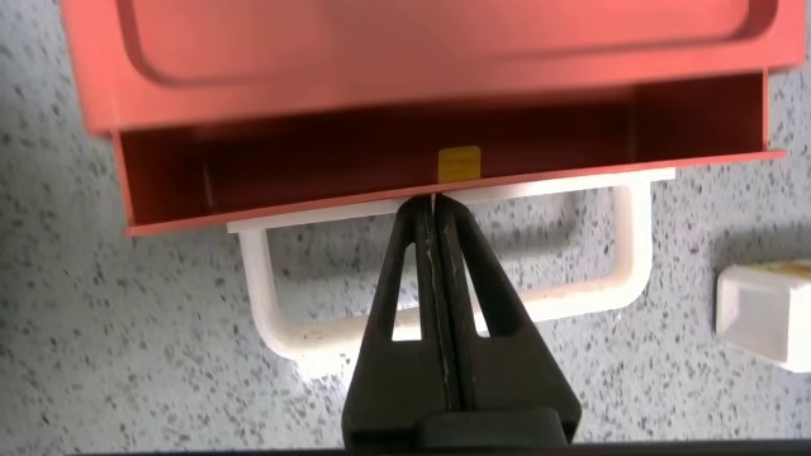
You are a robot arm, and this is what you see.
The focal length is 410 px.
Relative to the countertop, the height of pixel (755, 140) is 0.076 meters.
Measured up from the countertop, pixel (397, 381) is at 0.115 meters.
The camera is 0.182 meters above the countertop.
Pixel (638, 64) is 0.078 meters above the countertop.
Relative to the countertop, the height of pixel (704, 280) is 0.000 meters.
